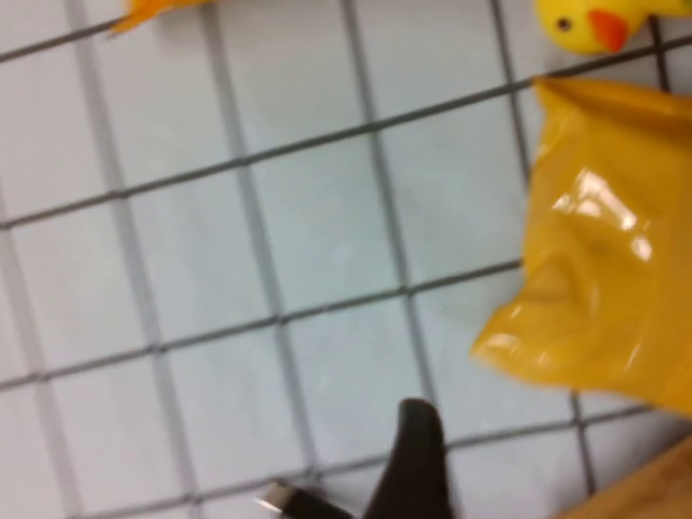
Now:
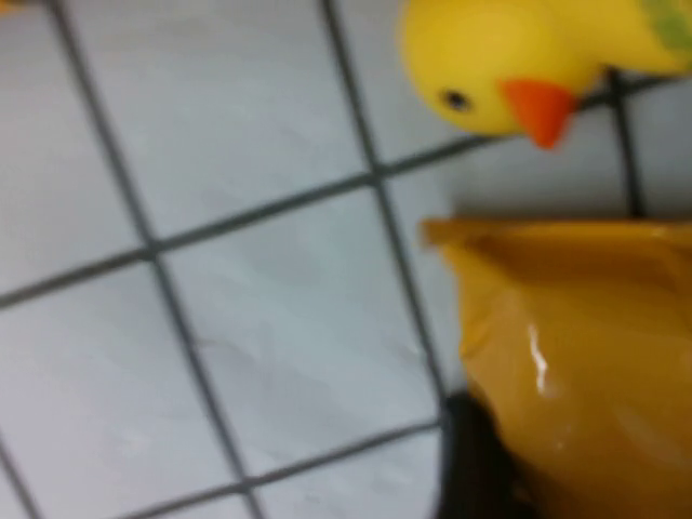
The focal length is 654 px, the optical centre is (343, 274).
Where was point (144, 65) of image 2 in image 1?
[379, 33]
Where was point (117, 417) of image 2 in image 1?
[328, 250]
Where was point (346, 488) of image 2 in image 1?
[466, 316]
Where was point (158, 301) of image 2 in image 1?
[364, 175]
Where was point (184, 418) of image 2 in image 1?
[368, 255]
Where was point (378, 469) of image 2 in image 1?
[489, 305]
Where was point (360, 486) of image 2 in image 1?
[475, 315]
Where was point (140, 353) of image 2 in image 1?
[348, 208]
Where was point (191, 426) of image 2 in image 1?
[372, 261]
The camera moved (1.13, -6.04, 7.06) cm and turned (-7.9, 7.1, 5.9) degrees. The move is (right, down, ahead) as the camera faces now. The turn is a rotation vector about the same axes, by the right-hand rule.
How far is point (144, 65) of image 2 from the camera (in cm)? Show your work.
In image 1: (379, 33)
Lens distortion: small
Corrected for the turn = (379, 33) rotated by (7.9, -7.1, -5.9) degrees = (266, -75)
Parallax in y = -75 − 65 = -140 px
Pixels from centre = -75 − 274 = -349 px
Depth = (focal length × move down − pixels from centre × move ahead) ÷ parallax = (654 × (-6.04) − (-349) × 7.06) ÷ (-140) = (-3950.16 − (-2463.94)) ÷ (-140) = -1486.22 ÷ (-140) = 10.6 cm
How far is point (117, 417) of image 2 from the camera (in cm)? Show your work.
In image 1: (328, 250)
Lens distortion: small
Corrected for the turn = (328, 250) rotated by (7.9, -7.1, -5.9) degrees = (238, 164)
Parallax in y = 164 − 417 = -253 px
Pixels from centre = 164 − 274 = -110 px
Depth = (focal length × move down − pixels from centre × move ahead) ÷ parallax = (654 × (-6.04) − (-110) × 7.06) ÷ (-253) = (-3950.16 − (-776.6)) ÷ (-253) = -3173.56 ÷ (-253) = 12.5 cm
